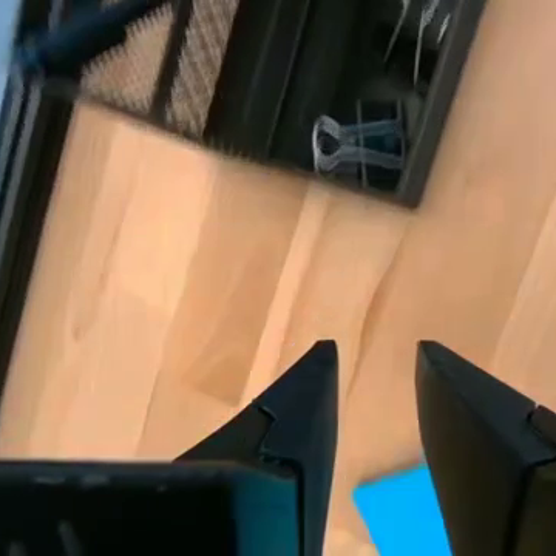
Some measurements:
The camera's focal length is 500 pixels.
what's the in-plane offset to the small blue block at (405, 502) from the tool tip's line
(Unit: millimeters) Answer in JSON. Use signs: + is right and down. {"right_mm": 22, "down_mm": 93}
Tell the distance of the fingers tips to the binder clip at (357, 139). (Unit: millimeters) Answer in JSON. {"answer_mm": 118}
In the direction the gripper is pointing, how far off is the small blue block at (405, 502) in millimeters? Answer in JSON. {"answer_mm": 59}
